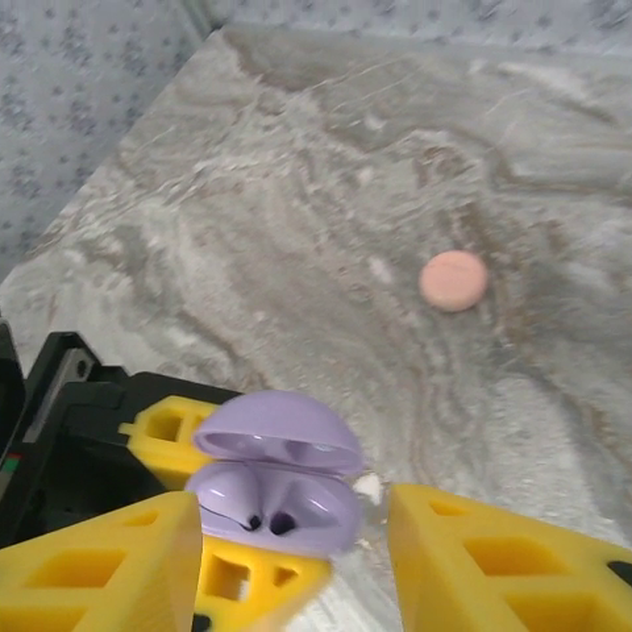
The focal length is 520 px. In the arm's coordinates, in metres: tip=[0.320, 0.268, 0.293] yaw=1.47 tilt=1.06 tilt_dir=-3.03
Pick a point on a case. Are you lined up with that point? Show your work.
Case: at (275, 486)
Where the gripper would land if it went straight down: (362, 548)
Error right in the picture ≈ -0.020 m
Error up in the picture ≈ 0.015 m
Picture right, in the arm's axes = (cos(yaw), sin(yaw)) = (cos(1.47), sin(1.47)) = (0.101, 0.995)
Picture up, in the arm's axes = (-sin(yaw), cos(yaw)) = (-0.995, 0.101)
Move = error right * picture right + error up * picture up = -0.020 * (0.101, 0.995) + 0.015 * (-0.995, 0.101) = (-0.017, -0.018) m
Target = tip + move = (0.320, 0.268) + (-0.017, -0.018) = (0.303, 0.250) m
Distance to move = sqrt((-0.017)^2 + (-0.018)^2) = 0.025 m
Lined up (within 0.02 m)? 0.025 >= 0.02, so no
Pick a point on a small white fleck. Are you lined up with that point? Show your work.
Small white fleck: at (368, 489)
Where the gripper would land if it went straight down: (362, 548)
Error right in the picture ≈ -0.046 m
Error up in the picture ≈ 0.069 m
Picture right, in the arm's axes = (cos(yaw), sin(yaw)) = (cos(1.47), sin(1.47)) = (0.101, 0.995)
Picture up, in the arm's axes = (-sin(yaw), cos(yaw)) = (-0.995, 0.101)
Move = error right * picture right + error up * picture up = -0.046 * (0.101, 0.995) + 0.069 * (-0.995, 0.101) = (-0.073, -0.039) m
Target = tip + move = (0.320, 0.268) + (-0.073, -0.039) = (0.247, 0.229) m
Distance to move = sqrt((-0.073)^2 + (-0.039)^2) = 0.083 m
Lined up (within 0.02 m)? 0.083 >= 0.02, so no
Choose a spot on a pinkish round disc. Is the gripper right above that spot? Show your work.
Pinkish round disc: at (453, 279)
Where the gripper would land if it went straight down: (362, 548)
Error right in the picture ≈ 0.038 m
Error up in the picture ≈ 0.210 m
Picture right, in the arm's axes = (cos(yaw), sin(yaw)) = (cos(1.47), sin(1.47)) = (0.101, 0.995)
Picture up, in the arm's axes = (-sin(yaw), cos(yaw)) = (-0.995, 0.101)
Move = error right * picture right + error up * picture up = 0.038 * (0.101, 0.995) + 0.210 * (-0.995, 0.101) = (-0.205, 0.059) m
Target = tip + move = (0.320, 0.268) + (-0.205, 0.059) = (0.115, 0.327) m
Distance to move = sqrt((-0.205)^2 + 0.059^2) = 0.213 m
Lined up (within 0.02 m)? 0.213 >= 0.02, so no
